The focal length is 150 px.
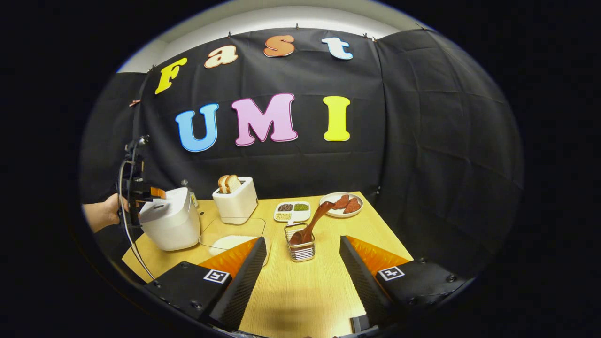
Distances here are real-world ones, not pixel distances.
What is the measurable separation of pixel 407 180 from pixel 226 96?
1.203 meters

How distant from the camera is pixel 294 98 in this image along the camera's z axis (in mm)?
746

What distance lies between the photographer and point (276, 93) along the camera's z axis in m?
0.724

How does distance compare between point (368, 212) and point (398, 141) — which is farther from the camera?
point (398, 141)

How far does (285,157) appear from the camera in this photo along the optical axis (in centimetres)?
84.0

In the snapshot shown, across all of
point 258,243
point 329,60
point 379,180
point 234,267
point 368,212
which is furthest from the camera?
point 379,180

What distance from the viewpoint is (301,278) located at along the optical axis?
30.5 cm

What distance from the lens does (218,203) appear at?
52.6cm

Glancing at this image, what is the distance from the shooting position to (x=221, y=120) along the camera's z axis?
0.726 m

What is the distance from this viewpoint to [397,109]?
2.428ft

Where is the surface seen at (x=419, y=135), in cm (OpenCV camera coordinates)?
(66.1, -23.7, 63.2)

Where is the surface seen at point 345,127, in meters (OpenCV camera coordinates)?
(0.257, -0.302, 0.830)

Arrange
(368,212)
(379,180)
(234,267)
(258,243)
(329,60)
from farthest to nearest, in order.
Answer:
(379,180) > (329,60) > (368,212) > (258,243) > (234,267)

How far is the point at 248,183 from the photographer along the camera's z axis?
657mm

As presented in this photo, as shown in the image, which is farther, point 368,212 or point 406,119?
point 406,119

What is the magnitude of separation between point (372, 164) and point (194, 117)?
1.183 meters

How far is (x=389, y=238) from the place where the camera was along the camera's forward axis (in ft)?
1.348

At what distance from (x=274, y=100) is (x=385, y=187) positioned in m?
0.945

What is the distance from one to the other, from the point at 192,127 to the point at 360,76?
1.128 m

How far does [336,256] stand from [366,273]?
1.245 feet

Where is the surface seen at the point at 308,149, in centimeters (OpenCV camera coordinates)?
(3.7, -14.4, 84.3)

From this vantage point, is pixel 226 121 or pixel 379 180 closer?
pixel 226 121

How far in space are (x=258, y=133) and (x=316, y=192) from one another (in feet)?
1.737
